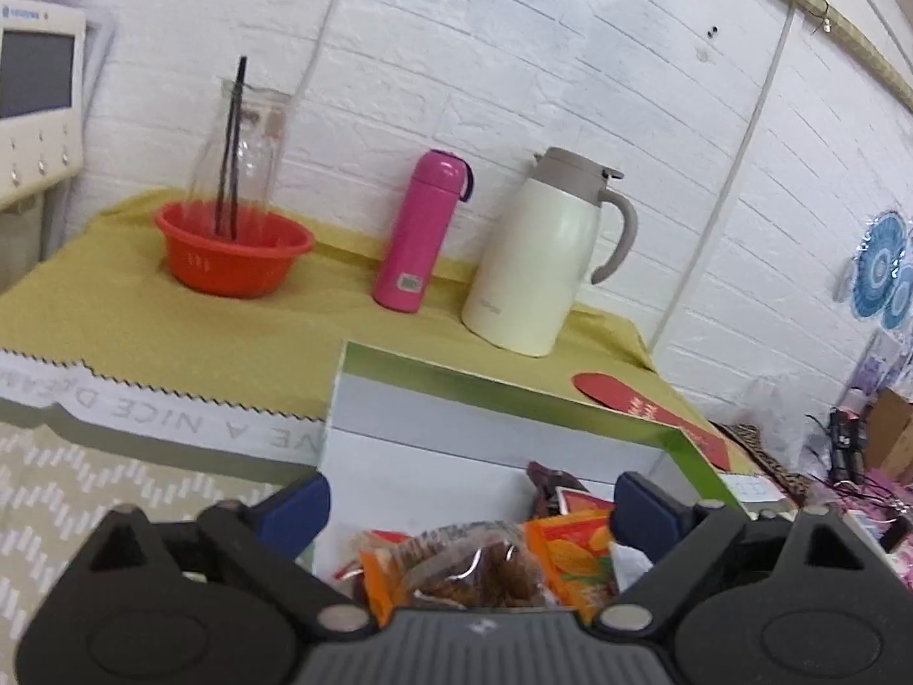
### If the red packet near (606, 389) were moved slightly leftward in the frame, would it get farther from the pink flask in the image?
no

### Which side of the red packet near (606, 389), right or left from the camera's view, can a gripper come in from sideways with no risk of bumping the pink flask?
right

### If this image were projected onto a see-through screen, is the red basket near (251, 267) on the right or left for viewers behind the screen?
right

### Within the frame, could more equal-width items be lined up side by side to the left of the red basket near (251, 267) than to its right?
no

